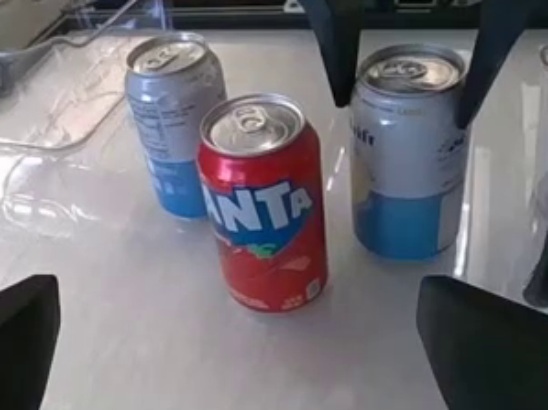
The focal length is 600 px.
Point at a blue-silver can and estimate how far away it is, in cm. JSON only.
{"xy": [175, 123], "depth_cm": 38.5}
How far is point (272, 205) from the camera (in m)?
0.295
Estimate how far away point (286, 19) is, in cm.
63.0
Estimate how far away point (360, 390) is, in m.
0.310
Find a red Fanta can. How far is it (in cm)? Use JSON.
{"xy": [266, 205], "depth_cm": 29.5}
